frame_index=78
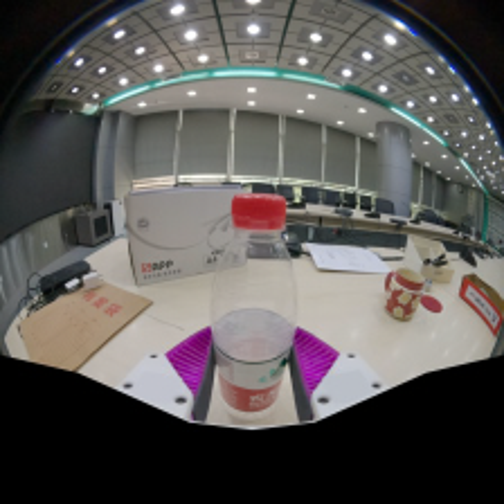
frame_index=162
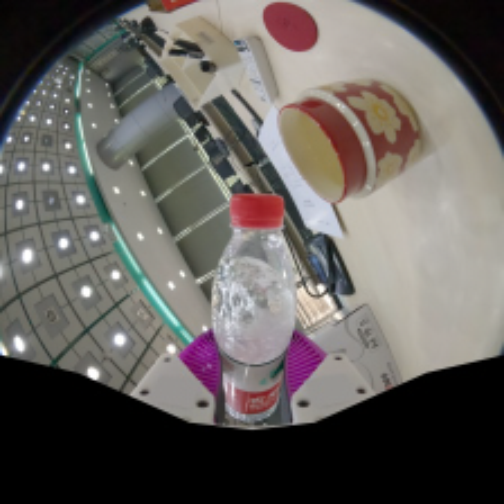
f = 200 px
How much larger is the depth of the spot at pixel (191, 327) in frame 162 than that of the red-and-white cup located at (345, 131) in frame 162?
About 3.56m.
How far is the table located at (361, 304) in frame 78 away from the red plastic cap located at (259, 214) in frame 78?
About 0.39m.
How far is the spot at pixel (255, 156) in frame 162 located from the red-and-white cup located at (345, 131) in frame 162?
About 1.64m.
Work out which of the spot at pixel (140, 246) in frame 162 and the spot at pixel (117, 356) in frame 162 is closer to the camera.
The spot at pixel (117, 356) in frame 162.
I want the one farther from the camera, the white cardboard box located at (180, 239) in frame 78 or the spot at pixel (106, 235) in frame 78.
The spot at pixel (106, 235) in frame 78.
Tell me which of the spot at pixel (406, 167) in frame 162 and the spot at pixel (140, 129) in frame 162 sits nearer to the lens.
The spot at pixel (406, 167) in frame 162.
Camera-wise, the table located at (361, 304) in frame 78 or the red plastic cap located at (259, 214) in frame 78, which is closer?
The red plastic cap.
